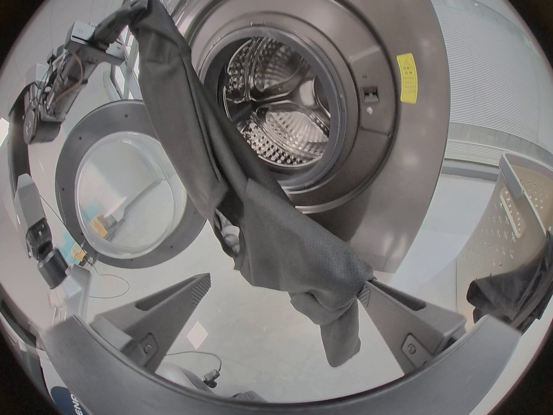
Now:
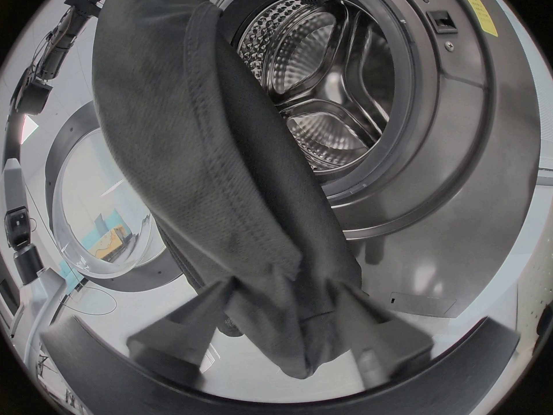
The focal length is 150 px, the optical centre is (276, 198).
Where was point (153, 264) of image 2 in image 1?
[167, 241]
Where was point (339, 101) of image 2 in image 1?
[310, 103]
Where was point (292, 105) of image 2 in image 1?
[271, 102]
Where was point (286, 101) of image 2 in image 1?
[265, 99]
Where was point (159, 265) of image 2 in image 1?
[171, 240]
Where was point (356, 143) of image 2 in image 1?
[321, 137]
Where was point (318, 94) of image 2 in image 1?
[293, 97]
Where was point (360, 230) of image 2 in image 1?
[312, 207]
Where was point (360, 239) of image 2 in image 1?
[313, 212]
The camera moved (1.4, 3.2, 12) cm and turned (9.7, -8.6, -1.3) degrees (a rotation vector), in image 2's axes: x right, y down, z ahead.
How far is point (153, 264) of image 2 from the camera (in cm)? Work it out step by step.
In image 1: (167, 241)
Lens distortion: too large to triangulate
Depth by eye: about 26.2 cm
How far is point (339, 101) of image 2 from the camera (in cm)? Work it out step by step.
In image 1: (310, 103)
Lens distortion: too large to triangulate
Depth by eye: about 34.7 cm
